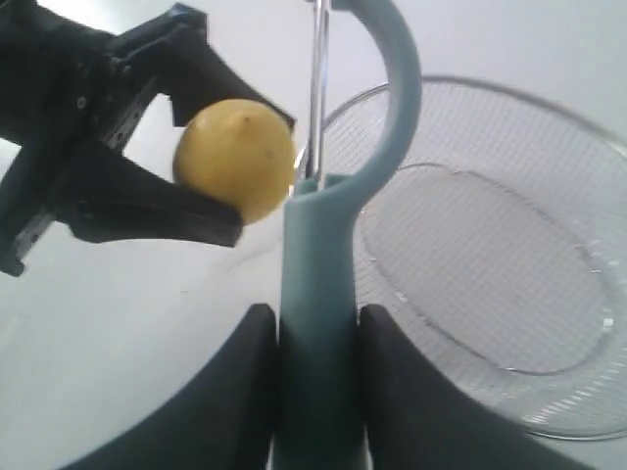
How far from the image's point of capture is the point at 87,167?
0.190 metres

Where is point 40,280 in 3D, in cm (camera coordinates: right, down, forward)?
(-26.4, 6.5, 47.4)

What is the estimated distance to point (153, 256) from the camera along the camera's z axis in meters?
0.459

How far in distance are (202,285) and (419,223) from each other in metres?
0.198

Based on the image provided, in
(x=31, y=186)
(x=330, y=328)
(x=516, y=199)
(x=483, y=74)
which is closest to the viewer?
(x=330, y=328)

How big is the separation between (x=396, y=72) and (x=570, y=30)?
432 mm

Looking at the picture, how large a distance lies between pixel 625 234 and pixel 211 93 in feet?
1.006

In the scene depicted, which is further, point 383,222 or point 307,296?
point 383,222

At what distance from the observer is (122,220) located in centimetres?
20.0

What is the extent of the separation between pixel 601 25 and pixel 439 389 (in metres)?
0.507

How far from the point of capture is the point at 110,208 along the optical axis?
0.632 ft

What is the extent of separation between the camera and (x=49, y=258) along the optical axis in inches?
19.08

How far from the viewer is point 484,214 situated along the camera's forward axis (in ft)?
1.313

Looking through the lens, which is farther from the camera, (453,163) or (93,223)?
(453,163)

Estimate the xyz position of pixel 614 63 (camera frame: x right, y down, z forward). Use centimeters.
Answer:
(27.4, -13.7, 44.1)

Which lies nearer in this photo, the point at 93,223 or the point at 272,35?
the point at 93,223

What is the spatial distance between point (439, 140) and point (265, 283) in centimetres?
19.7

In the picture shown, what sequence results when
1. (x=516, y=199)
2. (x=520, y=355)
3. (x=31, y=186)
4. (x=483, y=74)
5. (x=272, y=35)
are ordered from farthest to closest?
1. (x=272, y=35)
2. (x=483, y=74)
3. (x=516, y=199)
4. (x=520, y=355)
5. (x=31, y=186)

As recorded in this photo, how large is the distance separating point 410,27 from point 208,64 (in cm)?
35.0

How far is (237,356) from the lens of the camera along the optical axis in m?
0.092

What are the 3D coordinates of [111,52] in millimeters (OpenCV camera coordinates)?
(-86, -69, 208)

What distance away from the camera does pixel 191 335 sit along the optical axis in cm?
41.1

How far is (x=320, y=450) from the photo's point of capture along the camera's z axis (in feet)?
0.304
